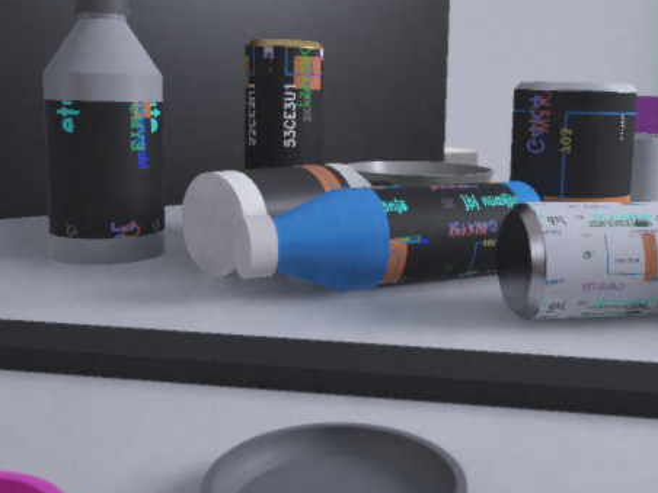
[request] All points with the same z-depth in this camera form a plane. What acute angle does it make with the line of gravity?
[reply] 11°
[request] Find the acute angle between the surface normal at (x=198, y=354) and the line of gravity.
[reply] 2°
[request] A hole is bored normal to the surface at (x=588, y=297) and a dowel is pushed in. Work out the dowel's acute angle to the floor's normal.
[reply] 64°
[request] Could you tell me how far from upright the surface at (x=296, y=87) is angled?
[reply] 0°
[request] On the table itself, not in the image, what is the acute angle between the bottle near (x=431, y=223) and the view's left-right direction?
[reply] 24°
